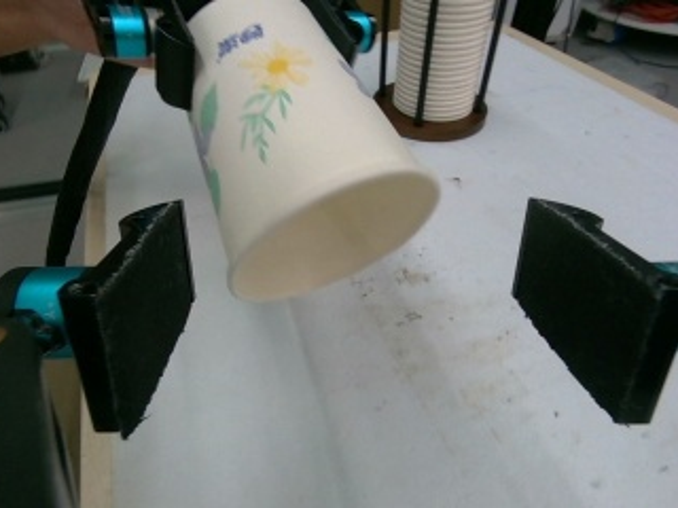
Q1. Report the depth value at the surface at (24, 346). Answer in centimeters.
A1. 6.2

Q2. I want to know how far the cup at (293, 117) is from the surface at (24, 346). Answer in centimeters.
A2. 7.9

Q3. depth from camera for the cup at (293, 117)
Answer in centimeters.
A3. 11.6

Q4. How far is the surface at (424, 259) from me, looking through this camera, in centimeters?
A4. 29.4

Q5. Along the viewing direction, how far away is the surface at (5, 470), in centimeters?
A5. 4.5

